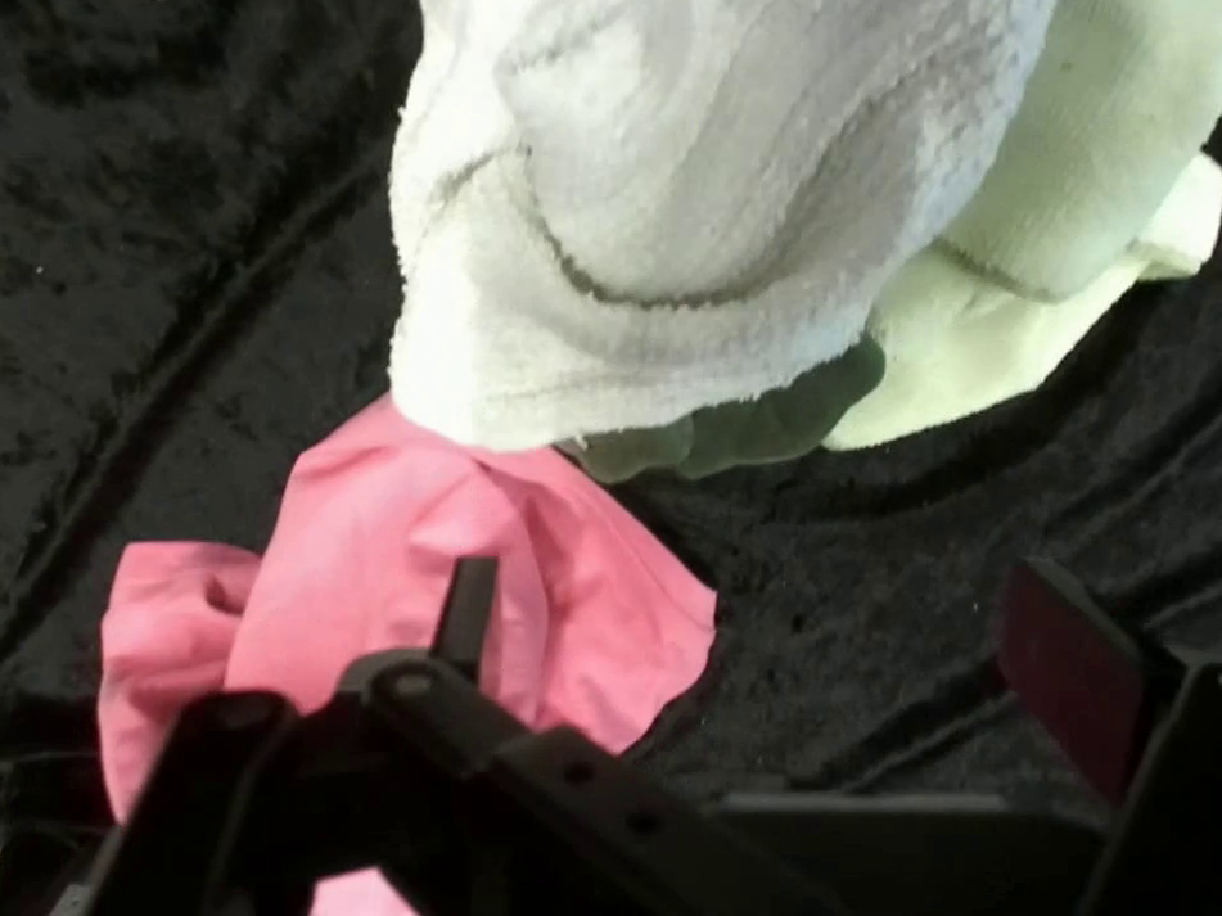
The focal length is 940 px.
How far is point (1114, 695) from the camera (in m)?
0.13
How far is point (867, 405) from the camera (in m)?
0.29
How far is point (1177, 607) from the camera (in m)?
0.34
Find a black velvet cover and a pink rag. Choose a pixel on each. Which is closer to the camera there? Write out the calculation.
Black velvet cover: at (143, 134), depth ~ 28.9 cm
Pink rag: at (234, 622), depth ~ 32.5 cm
Comparison: 28.9 < 32.5
Closer: black velvet cover
